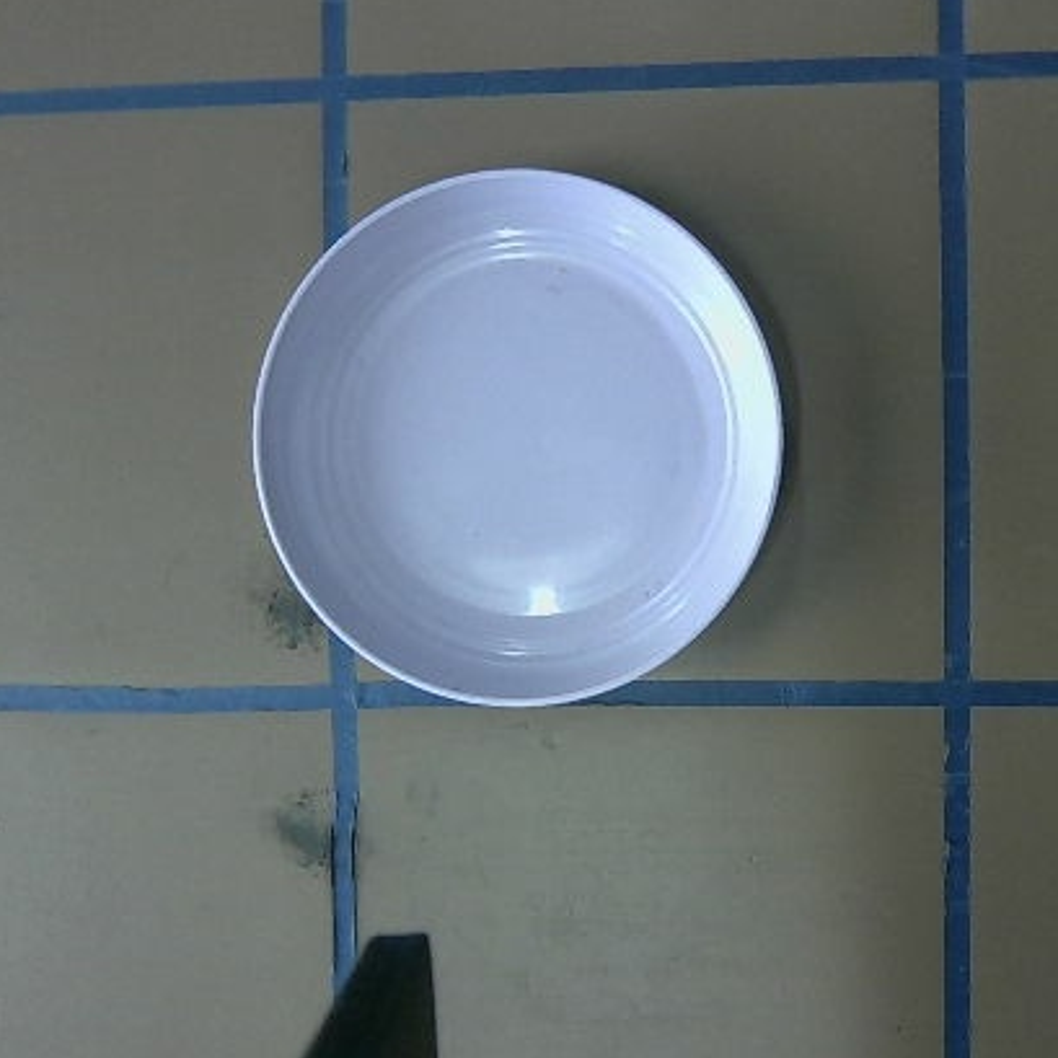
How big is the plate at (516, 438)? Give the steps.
Actual size: about 19.8 cm
Edge pixels: (491, 173), (545, 705)
Size in the image = sqrt((545 - 491)^2 + (705 - 173)^2) = 535 px
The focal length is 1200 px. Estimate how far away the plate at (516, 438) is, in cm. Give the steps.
Distance from the camera = focal length * actual size / size in the image = 1200 * 19.8 / 535 = 44.4 cm
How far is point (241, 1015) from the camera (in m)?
0.477
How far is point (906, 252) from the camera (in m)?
0.455
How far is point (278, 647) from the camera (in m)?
0.474
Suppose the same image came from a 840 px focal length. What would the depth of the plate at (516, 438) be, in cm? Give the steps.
Distance from the camera = focal length * actual size / size in the image = 840 * 19.8 / 535 = 31.1 cm
